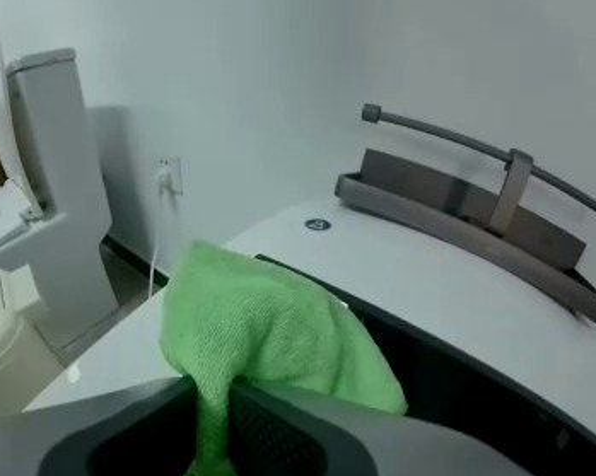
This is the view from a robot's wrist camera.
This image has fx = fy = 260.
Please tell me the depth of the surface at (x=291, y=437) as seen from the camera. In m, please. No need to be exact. 0.06m
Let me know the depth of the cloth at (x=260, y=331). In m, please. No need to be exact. 0.10m
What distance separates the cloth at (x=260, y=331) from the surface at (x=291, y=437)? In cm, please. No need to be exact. 4cm
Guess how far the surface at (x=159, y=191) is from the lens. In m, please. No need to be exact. 0.52m
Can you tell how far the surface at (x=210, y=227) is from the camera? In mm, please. 498mm
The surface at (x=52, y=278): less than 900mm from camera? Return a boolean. True
